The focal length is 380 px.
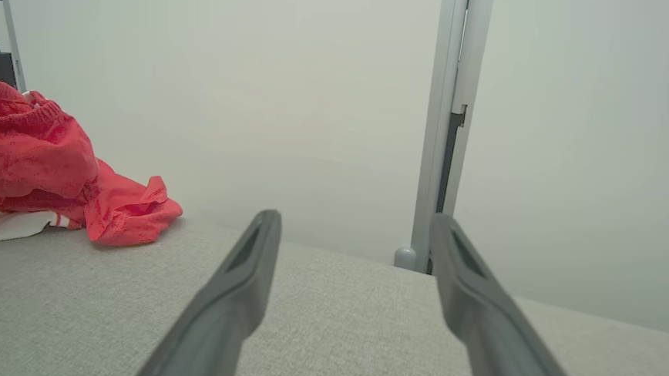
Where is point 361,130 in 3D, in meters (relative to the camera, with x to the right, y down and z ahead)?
(0.045, -0.097, 0.641)

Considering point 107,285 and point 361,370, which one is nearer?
point 361,370

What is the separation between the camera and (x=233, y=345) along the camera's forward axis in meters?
0.075

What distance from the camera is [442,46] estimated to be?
21.74 inches

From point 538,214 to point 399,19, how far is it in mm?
363

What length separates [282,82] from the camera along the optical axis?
676 mm

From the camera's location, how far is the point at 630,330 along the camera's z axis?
0.314 metres

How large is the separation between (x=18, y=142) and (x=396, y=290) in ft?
1.246

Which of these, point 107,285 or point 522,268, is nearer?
point 107,285

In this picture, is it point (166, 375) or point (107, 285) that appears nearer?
point (166, 375)

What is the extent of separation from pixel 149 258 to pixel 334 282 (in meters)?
0.184

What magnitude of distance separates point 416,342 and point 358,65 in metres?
0.462

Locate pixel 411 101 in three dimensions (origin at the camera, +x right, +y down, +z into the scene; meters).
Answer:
(0.121, -0.137, 0.593)

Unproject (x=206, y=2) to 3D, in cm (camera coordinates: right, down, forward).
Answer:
(-22.7, -32.9, 69.2)

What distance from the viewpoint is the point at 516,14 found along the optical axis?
0.499 m

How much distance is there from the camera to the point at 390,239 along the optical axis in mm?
679

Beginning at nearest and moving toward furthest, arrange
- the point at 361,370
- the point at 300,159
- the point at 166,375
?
the point at 166,375
the point at 361,370
the point at 300,159

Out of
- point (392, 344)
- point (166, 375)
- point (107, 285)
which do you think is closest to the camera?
point (166, 375)

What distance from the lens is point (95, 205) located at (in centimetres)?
43.4

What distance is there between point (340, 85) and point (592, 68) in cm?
36.5

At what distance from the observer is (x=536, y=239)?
0.570 metres

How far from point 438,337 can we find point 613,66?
436mm

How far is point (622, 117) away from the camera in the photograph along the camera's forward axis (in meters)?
0.475
